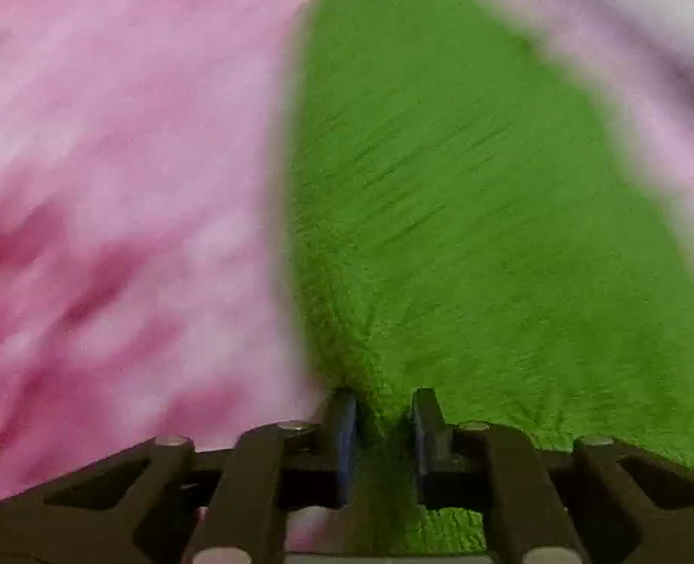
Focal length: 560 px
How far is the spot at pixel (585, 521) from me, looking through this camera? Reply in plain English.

Approximately 8.0 centimeters.

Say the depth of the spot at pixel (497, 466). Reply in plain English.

Roughly 8.7 centimeters.

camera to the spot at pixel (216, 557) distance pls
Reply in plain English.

It's 6.2 centimeters away.

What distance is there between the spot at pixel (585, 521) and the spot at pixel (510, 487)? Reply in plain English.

Looks like 1.7 centimeters.

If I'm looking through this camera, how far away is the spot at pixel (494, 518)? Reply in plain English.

It's 7.3 centimeters away.

